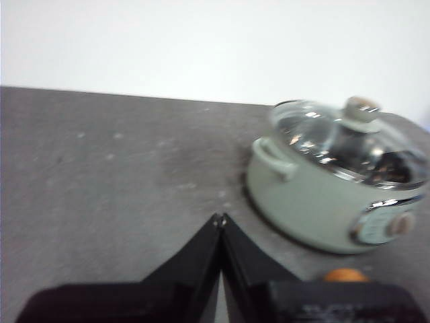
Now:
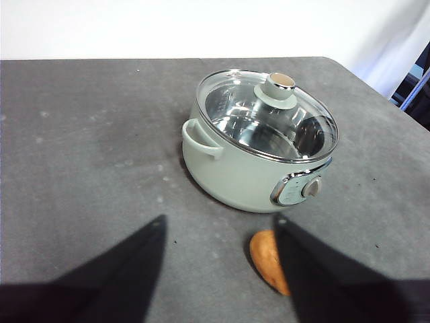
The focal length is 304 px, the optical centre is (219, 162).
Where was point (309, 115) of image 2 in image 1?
[391, 149]
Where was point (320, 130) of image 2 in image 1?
[406, 166]
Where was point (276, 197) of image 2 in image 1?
[357, 231]
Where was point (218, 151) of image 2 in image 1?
[291, 168]
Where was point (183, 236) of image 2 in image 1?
hidden
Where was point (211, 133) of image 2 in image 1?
[284, 150]
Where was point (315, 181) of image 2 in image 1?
[404, 216]
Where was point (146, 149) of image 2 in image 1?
[208, 176]
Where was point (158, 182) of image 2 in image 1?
[218, 207]
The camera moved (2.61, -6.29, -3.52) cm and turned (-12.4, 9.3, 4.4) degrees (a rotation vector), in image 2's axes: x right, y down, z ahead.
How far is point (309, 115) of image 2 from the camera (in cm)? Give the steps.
Same point in image 1: (391, 149)
Lens distortion: small
With the camera's turn undone = (391, 149) rotated by (12.4, -9.3, -4.4) degrees = (332, 74)
Shift in y = 74 - 115 = -41 px
Pixels from centre = 74 - 162 = -88 px
Depth = (focal length · move down - pixels from centre · move ahead) / shift = (304 · (-6.29) - (-88) · (-3.52)) / (-41) = (-1912.16 - 309.76) / (-41) = -2221.92 / (-41) = 54.2 cm
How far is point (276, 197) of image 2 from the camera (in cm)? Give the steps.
Same point in image 1: (357, 231)
Lens distortion: small
With the camera's turn undone = (357, 231) rotated by (12.4, -9.3, -4.4) degrees = (301, 154)
Shift in y = 154 - 197 = -43 px
Pixels from centre = 154 - 162 = -8 px
Depth = (focal length · move down - pixels from centre · move ahead) / shift = (304 · (-6.29) - (-8) · (-3.52)) / (-43) = (-1912.16 - 28.16) / (-43) = -1940.32 / (-43) = 45.1 cm
